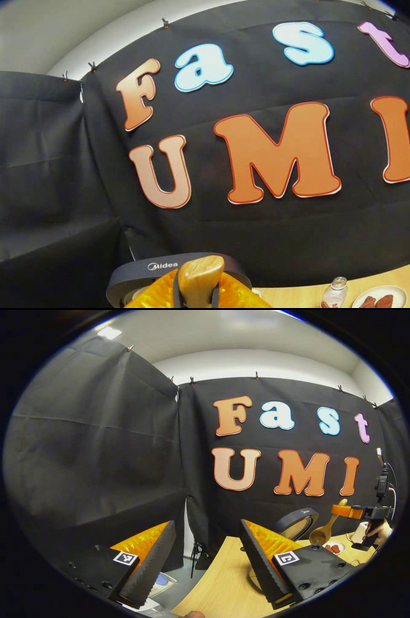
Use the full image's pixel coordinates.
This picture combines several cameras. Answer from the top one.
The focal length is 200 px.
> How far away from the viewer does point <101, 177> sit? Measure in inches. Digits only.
32.9
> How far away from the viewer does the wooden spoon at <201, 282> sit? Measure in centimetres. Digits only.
9.4
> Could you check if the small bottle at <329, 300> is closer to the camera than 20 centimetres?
no
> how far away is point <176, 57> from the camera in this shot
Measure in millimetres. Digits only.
658
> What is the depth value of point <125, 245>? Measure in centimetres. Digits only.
77.2
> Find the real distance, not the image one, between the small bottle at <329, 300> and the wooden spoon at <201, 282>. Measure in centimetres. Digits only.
43.6
